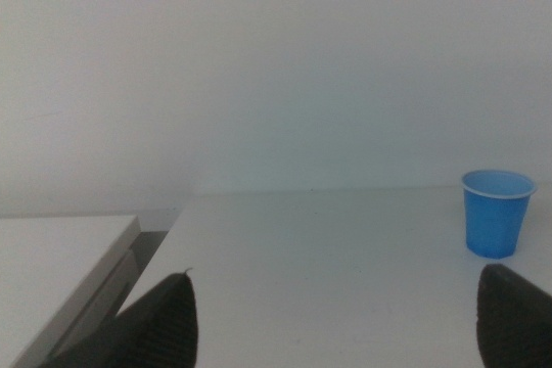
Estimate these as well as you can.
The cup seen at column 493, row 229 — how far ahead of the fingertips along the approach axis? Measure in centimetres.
Estimated 31 centimetres.
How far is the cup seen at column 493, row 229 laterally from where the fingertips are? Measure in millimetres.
167 millimetres right.
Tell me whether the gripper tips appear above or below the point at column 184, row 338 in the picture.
The gripper tips appear above the point at column 184, row 338 in the picture.
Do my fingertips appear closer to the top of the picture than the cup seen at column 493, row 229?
No.
